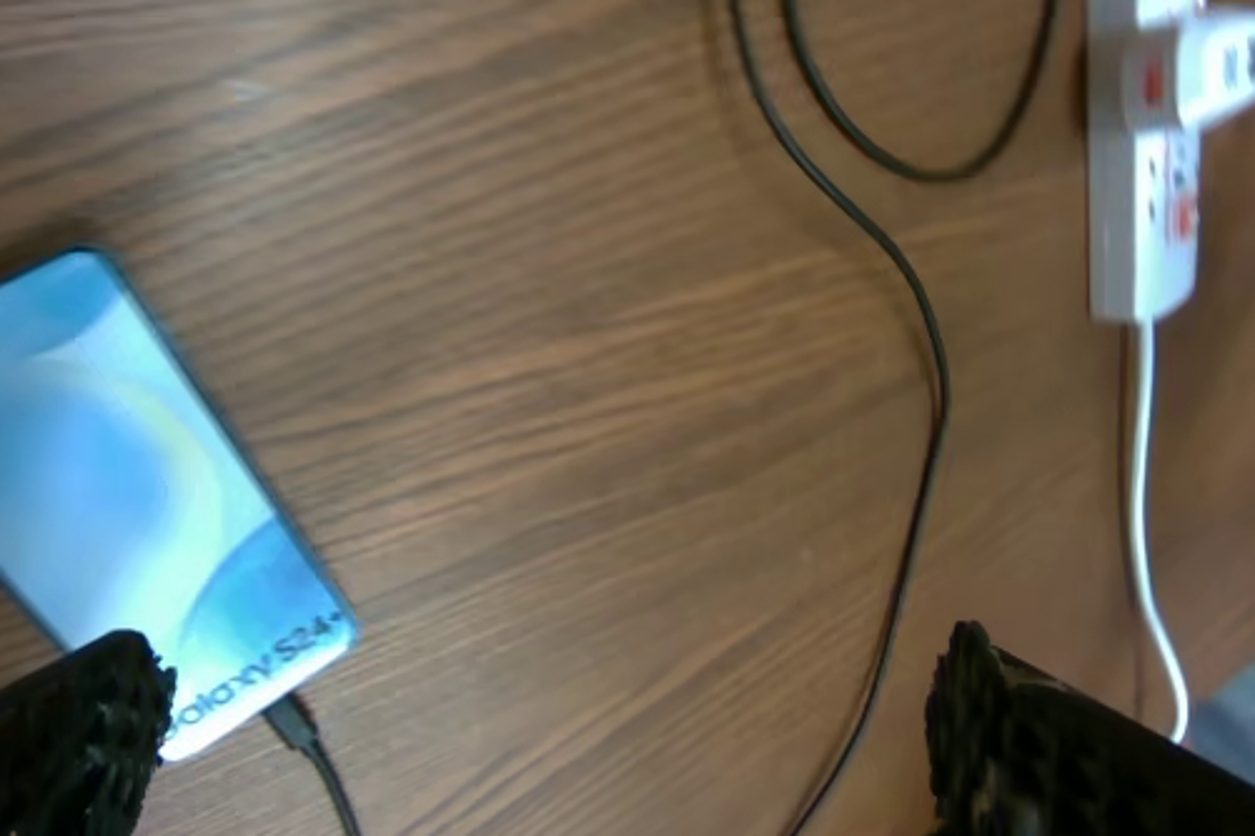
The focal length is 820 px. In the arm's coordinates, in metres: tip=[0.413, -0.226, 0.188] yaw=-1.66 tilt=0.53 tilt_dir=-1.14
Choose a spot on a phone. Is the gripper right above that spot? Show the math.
Phone: at (31, 404)
Spot straight below the gripper: (286, 383)
Gap right in the picture ≈ -0.070 m
Gap up in the picture ≈ 0.001 m
Picture right, in the arm's axes = (cos(yaw), sin(yaw)) = (cos(-1.66), sin(-1.66)) = (-0.089, -0.996)
Picture up, in the arm's axes = (-sin(yaw), cos(yaw)) = (0.996, -0.089)
Move = gap right × picture right + gap up × picture up = -0.070 × (-0.089, -0.996) + 0.001 × (0.996, -0.089) = (0.007, 0.070) m
Goal = tip + move = (0.413, -0.226) + (0.007, 0.070) = (0.420, -0.156) m
Length of the move = √(0.007² + 0.070²) = 0.070 m
Lined up (within 0.02 m)? 0.070 ≥ 0.02, so no
